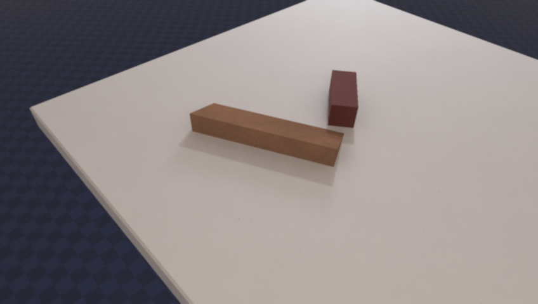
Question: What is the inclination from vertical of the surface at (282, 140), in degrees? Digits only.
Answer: 1

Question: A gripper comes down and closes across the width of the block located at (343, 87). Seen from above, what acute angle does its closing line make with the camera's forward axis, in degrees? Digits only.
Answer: 82

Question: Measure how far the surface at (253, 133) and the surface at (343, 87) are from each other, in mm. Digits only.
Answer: 116

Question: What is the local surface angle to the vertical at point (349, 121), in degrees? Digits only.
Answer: 0

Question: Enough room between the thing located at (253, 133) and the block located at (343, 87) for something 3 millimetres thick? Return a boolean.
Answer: True

